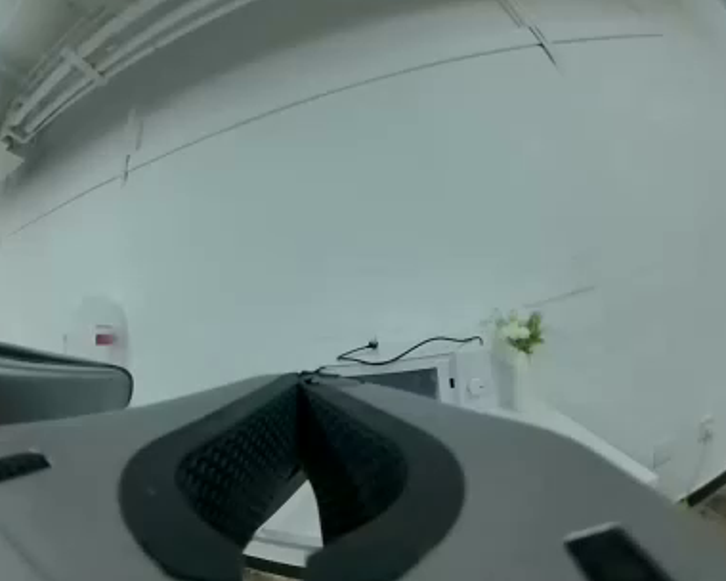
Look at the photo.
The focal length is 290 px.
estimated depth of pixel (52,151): 1.84 metres
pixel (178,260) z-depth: 1.38 metres
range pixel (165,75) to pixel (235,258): 1.86 metres
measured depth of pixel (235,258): 1.32 metres
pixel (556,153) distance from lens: 1.10 metres
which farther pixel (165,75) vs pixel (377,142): Pixel (165,75)
